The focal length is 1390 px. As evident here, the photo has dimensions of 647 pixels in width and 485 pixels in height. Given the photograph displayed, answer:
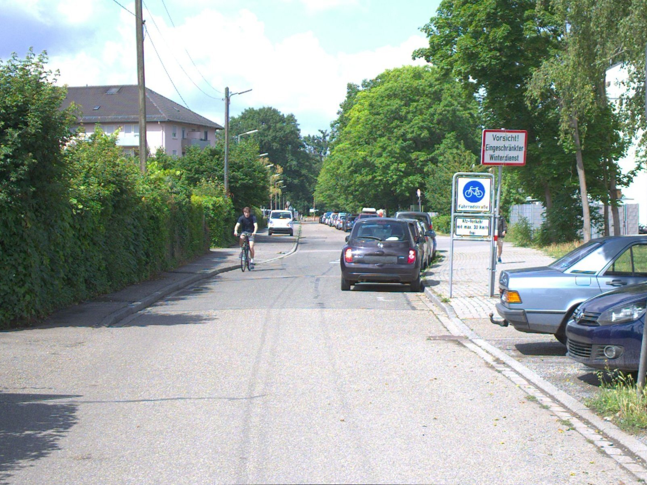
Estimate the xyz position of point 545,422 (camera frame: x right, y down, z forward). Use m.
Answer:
(1.71, 1.38, 10.67)

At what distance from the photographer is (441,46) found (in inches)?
2221

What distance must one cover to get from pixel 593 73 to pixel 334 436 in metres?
20.5

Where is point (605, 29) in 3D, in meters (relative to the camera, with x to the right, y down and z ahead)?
(5.13, -3.84, 25.15)

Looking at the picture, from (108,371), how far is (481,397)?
376 cm

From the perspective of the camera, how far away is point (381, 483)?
816 cm

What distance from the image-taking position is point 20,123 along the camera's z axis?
1807 cm

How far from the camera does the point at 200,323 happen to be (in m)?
19.5

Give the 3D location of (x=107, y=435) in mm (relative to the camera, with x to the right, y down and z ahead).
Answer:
(-1498, 1327, 9620)

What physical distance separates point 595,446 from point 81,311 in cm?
1260

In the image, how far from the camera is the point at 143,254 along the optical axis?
94.9 feet

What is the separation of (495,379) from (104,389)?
3.88 m

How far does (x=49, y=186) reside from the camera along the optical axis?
18589mm

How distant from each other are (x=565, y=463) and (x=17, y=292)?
1082cm

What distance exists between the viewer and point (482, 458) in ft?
29.3

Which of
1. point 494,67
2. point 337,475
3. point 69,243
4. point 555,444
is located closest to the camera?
point 337,475

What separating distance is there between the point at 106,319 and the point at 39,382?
6952 millimetres

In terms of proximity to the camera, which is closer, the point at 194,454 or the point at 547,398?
the point at 194,454

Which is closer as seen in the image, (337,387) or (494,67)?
(337,387)

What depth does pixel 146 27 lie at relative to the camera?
104ft

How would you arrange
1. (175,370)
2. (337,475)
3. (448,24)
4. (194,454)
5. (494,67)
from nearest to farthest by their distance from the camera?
1. (337,475)
2. (194,454)
3. (175,370)
4. (494,67)
5. (448,24)

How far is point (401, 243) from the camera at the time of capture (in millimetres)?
28333

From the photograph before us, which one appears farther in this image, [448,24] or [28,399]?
[448,24]
